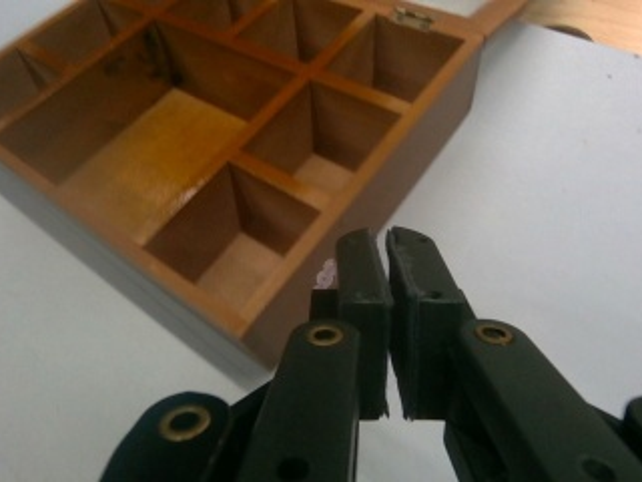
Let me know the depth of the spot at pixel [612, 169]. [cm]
It's 22.8 cm away.
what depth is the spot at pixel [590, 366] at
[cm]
It's about 18.0 cm away.
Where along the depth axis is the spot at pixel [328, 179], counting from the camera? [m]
About 0.251 m from the camera.
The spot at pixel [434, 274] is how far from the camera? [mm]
It's roughly 83 mm from the lens.
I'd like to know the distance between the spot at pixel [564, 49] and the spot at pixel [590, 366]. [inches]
Looks like 8.4 in.
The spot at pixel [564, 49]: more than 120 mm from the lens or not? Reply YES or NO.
YES.
